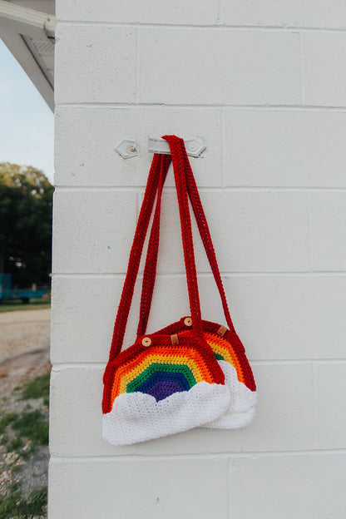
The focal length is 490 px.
[request] Guess how far point (277, 145) is from the lens. Roughly is fine.
[reply] That's 124 centimetres.
[request] Estimate the camera's range to point (198, 332). Roughly is fine.
[reply] It's 110 centimetres away.
[request] What's the 3D distance the red crochet strap at (137, 251) to point (198, 332)? Roughly is fine.
[reply] The distance is about 24 centimetres.
